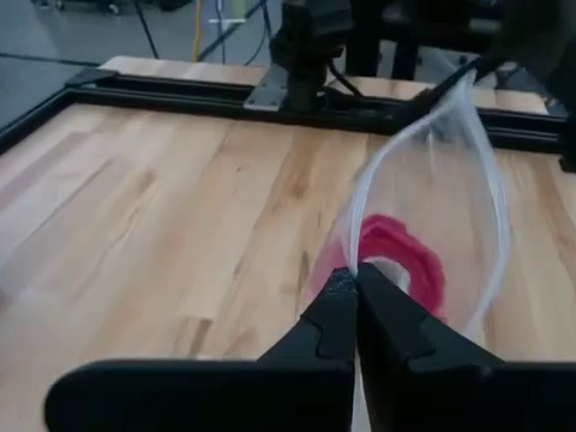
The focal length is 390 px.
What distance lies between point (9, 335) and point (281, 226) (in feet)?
0.815

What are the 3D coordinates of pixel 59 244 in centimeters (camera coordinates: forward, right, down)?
(40.3, -22.7, 2.8)

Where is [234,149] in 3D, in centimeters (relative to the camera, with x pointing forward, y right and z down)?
(51.8, -6.9, -8.7)

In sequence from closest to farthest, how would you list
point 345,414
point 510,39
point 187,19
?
point 345,414 < point 510,39 < point 187,19

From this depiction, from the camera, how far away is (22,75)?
2.961m

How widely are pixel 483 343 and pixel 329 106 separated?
0.380 meters

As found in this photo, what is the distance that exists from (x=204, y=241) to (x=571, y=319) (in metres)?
0.341

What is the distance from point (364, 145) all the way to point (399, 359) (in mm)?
474

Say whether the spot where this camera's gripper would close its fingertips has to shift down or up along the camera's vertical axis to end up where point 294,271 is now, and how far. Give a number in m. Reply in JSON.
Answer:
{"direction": "down", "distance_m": 0.032}

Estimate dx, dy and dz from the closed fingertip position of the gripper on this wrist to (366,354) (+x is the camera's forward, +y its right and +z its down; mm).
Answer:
(-27, -2, 9)

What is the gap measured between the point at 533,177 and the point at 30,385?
54.2cm

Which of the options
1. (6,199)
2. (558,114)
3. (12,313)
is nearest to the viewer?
(12,313)

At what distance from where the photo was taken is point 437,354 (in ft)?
0.192

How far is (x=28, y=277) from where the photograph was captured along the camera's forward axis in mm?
372

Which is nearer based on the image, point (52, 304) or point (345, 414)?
point (345, 414)

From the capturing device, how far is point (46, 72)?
2.990m

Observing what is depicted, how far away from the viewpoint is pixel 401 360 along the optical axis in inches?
2.36

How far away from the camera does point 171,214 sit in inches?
16.84

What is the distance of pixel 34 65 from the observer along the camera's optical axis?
3.089 metres

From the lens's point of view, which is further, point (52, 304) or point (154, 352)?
point (52, 304)

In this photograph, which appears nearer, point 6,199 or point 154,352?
point 154,352

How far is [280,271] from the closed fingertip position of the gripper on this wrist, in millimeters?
258

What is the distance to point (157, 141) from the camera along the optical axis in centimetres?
53.9

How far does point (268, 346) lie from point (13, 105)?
9.891 ft

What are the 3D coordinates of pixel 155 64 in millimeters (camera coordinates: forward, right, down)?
(723, -239, -275)

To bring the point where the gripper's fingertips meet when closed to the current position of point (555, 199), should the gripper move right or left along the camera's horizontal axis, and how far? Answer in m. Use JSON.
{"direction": "right", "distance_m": 0.288}

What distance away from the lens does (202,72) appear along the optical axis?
2.234ft
